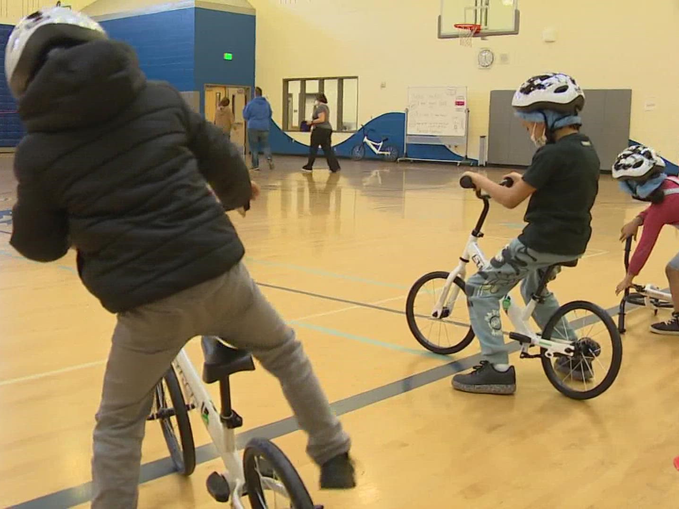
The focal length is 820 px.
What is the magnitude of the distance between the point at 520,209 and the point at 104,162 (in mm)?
9881

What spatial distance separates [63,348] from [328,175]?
12283 mm

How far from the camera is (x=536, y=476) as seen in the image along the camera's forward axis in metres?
2.82

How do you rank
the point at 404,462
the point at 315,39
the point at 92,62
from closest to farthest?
the point at 92,62 → the point at 404,462 → the point at 315,39

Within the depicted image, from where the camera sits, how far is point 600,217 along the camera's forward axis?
33.8ft

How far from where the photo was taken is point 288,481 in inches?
73.2

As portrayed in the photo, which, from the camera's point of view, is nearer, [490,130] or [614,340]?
[614,340]

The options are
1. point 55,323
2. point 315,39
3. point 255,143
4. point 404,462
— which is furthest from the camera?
point 315,39

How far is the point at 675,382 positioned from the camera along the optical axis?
12.8 feet

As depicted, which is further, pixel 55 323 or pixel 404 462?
pixel 55 323

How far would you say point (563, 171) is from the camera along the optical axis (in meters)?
3.45

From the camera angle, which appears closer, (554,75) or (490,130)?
(554,75)

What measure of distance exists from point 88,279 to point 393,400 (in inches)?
77.9

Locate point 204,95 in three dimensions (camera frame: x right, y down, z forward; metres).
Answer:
(-3.58, -4.22, 21.77)

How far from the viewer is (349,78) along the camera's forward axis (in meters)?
21.8

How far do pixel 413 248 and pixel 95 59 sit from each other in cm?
594

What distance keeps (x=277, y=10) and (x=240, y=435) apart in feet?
68.9

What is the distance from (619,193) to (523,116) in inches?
437

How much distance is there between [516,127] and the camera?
18499 mm

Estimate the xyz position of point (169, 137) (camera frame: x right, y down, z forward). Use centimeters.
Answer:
(-37, -26, 179)

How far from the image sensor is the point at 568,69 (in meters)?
17.8

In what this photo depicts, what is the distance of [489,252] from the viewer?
7348mm

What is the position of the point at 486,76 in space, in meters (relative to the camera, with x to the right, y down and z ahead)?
(3.35, -4.07, 19.05)
